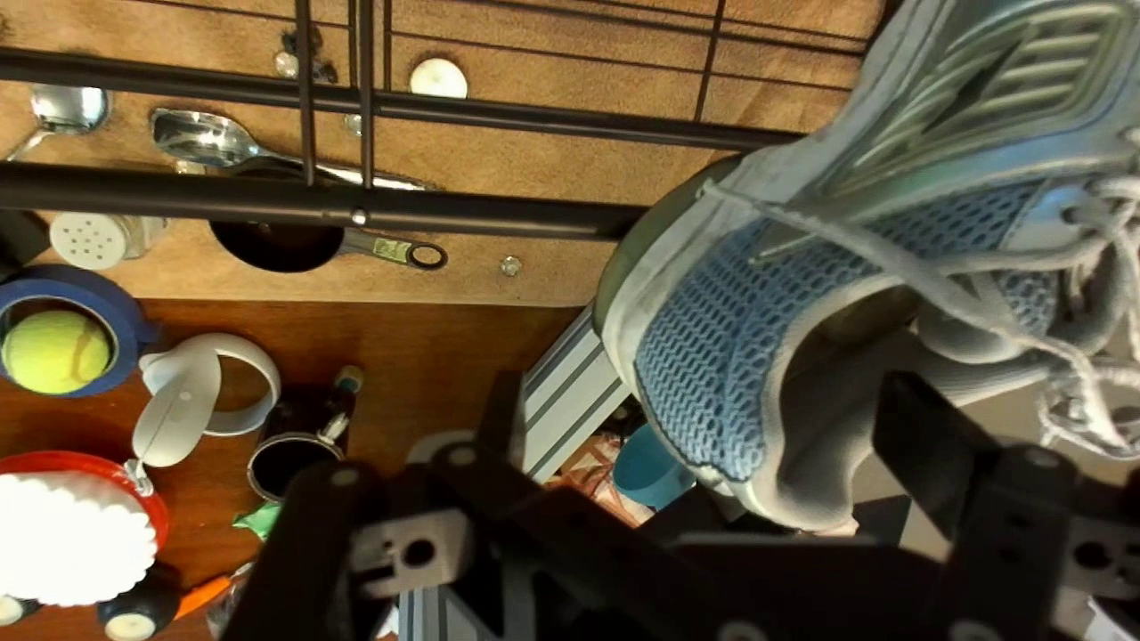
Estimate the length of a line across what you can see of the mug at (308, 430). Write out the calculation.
Real span ≈ 10.0 cm
Edge pixels: (279, 501), (326, 388)
Span in pixels = sqrt((326 - 279)^2 + (501 - 388)^2) = 122 px
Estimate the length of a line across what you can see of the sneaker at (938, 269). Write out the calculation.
Real span ≈ 9.5 cm
Edge pixels: (825, 129), (1029, 383)
Span in pixels = sqrt((1029 - 825)^2 + (383 - 129)^2) = 326 px
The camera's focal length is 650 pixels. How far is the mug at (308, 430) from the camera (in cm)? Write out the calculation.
Distance from the camera = focal length * real span / span in pixels = 650 * 10.0 / 122 = 53.3 cm
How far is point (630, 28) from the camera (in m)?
0.500
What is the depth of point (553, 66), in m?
0.501
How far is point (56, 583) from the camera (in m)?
0.544
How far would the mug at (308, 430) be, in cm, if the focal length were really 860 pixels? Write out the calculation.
Distance from the camera = focal length * real span / span in pixels = 860 * 10.0 / 122 = 70.5 cm
